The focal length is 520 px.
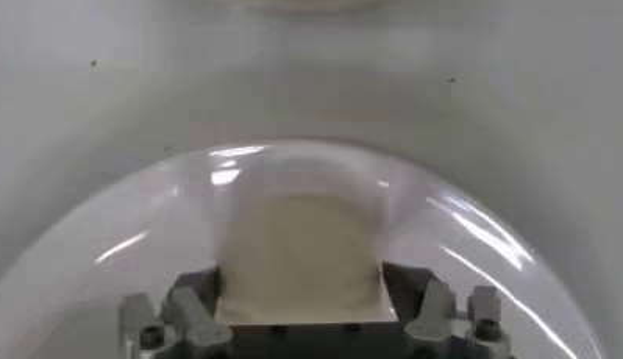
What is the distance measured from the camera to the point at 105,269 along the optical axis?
0.243 metres

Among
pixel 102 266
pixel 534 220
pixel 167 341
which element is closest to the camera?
pixel 167 341

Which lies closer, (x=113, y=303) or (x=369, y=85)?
(x=113, y=303)

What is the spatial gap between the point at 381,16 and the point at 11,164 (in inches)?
8.30

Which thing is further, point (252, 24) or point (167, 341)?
point (252, 24)

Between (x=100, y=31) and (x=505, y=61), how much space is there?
21.9 centimetres

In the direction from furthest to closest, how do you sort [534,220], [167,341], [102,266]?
[534,220] > [102,266] > [167,341]

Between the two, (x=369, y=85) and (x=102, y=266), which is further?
(x=369, y=85)

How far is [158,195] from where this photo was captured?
0.803ft

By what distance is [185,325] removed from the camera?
0.524 feet

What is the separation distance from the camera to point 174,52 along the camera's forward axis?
0.894 feet

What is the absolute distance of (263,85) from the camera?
0.274 m

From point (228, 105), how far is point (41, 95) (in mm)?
99

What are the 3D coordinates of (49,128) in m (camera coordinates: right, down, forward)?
(-0.137, -0.026, 0.264)

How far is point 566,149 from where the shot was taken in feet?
0.918

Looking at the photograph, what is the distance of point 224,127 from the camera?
0.270 meters

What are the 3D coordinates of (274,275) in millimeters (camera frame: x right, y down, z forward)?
(-17, 43, 232)

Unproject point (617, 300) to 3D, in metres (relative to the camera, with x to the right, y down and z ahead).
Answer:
(0.158, 0.062, 0.273)

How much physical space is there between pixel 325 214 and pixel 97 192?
10.7 cm

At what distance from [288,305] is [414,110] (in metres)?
0.123

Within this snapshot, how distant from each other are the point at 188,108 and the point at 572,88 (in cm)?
20.7

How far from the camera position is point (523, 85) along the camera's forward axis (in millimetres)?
282

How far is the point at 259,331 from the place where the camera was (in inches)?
6.33
